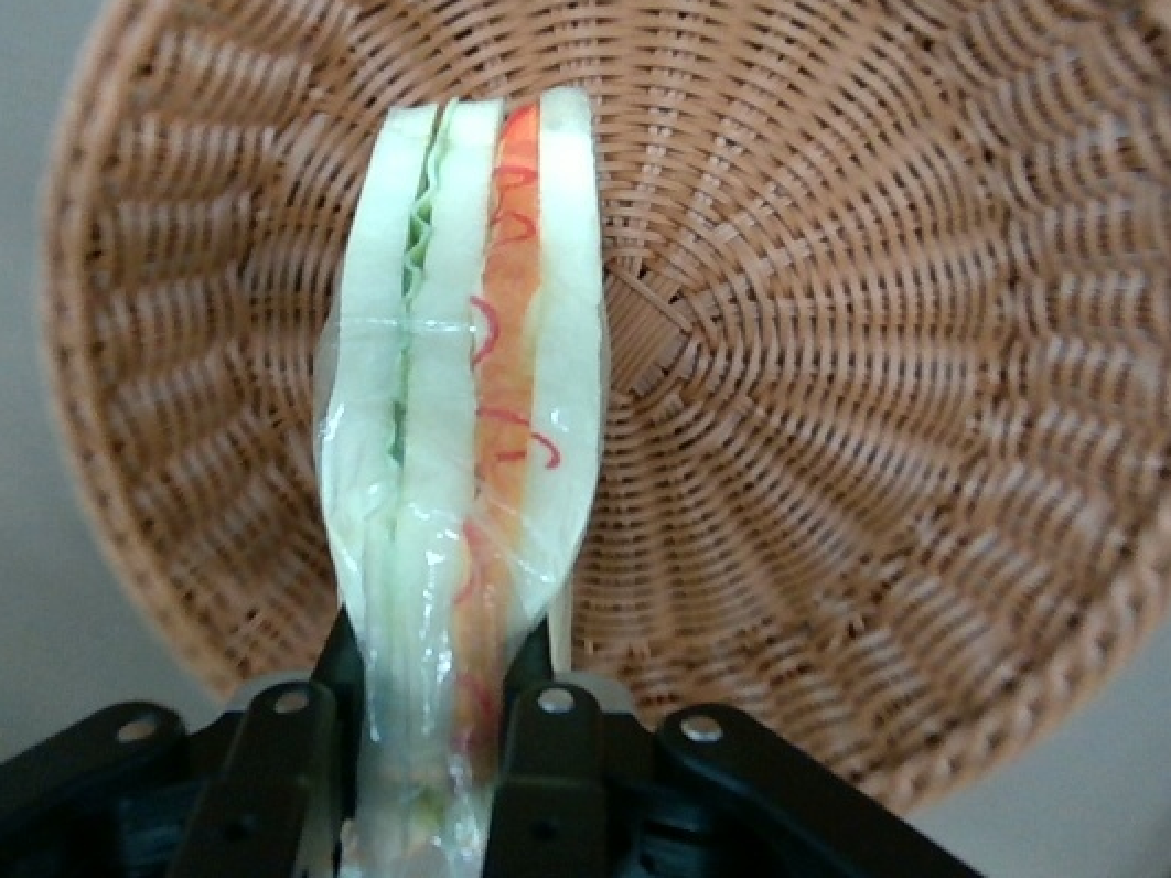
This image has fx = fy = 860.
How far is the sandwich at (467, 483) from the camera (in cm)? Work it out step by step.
True size ≈ 4.6 cm
Edge pixels: (318, 483), (596, 483)
Size in the image = 596 − 318 = 278 px
Distance from the camera = focal length × true size / size in the image = 860 × 4.6 / 278 = 14.2 cm
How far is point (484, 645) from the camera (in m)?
0.133
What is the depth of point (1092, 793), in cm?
28.9
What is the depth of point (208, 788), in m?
0.093
